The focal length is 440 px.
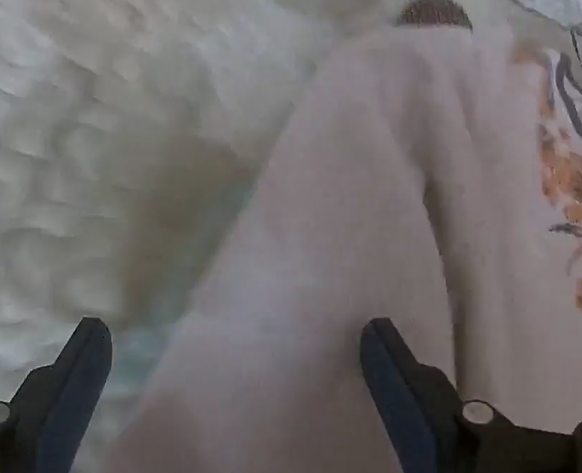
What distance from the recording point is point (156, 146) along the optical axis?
0.15 meters

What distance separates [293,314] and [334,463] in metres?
0.05

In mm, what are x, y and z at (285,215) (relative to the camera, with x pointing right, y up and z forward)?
(-2, 7, 140)

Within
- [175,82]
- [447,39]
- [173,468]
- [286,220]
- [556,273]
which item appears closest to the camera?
[173,468]

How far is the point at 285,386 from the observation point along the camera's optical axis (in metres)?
0.12

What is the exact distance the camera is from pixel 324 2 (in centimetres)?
21.2

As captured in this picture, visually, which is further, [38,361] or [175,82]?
[175,82]

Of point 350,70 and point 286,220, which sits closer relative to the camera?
point 286,220

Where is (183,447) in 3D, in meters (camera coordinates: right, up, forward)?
(-0.028, -0.058, 0.108)

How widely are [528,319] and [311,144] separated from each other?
121 mm

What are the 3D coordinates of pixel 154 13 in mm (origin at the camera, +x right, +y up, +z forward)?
(-61, 102, 175)

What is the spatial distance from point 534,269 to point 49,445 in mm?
198

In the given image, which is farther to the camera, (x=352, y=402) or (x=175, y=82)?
(x=175, y=82)

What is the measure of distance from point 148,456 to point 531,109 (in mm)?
262

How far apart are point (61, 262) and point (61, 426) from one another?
6.6 centimetres

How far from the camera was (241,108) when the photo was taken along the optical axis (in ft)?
0.56

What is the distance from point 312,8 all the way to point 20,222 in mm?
176

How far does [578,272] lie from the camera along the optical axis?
19.1 cm

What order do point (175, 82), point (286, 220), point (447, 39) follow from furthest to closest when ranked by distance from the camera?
1. point (447, 39)
2. point (175, 82)
3. point (286, 220)

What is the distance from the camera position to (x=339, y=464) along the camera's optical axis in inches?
4.58

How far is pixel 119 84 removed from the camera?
15.6 centimetres

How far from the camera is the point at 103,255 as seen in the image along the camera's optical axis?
0.13 m

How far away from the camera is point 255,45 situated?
18.7cm
